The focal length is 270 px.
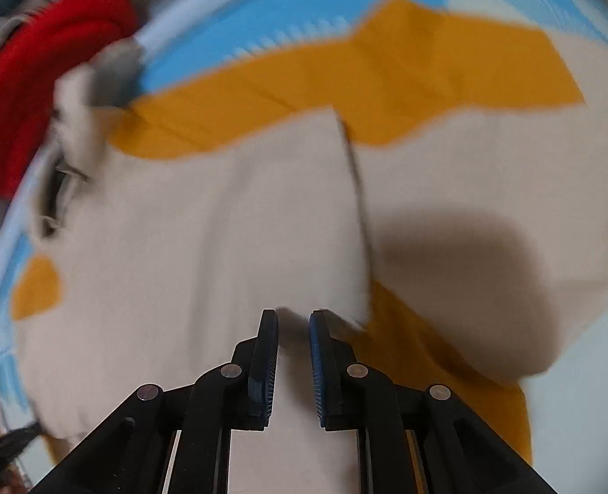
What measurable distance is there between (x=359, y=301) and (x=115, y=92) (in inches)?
15.29

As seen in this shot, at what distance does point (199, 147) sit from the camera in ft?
0.600

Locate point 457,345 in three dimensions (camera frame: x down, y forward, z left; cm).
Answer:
(4.3, 10.2, -6.8)

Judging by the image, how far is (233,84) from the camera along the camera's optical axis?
0.186m

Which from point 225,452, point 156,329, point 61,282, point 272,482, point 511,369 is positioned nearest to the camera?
point 225,452

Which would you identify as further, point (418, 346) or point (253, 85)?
point (253, 85)

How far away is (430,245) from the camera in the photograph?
0.115 metres

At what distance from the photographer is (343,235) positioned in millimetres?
129

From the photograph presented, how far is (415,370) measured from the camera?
0.341 feet

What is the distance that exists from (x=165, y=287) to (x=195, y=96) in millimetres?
159

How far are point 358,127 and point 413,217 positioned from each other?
2.56 inches

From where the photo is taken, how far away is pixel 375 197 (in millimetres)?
131

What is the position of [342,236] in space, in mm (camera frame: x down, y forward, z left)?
(-5, 129, -18)

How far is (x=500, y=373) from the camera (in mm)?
93

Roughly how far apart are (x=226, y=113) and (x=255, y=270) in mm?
123

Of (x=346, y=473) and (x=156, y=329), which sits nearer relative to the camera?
(x=346, y=473)

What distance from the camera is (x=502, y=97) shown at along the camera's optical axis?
0.115m

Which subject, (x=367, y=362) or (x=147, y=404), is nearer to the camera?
(x=147, y=404)

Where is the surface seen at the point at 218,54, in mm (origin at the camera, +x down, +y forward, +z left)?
(-195, 219, 84)

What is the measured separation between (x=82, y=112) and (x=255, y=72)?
0.164m

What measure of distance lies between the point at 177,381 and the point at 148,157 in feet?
0.586

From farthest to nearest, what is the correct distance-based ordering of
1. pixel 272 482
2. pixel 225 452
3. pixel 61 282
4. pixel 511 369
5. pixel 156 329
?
pixel 61 282, pixel 156 329, pixel 272 482, pixel 511 369, pixel 225 452

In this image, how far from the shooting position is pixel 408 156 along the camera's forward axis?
0.424 feet
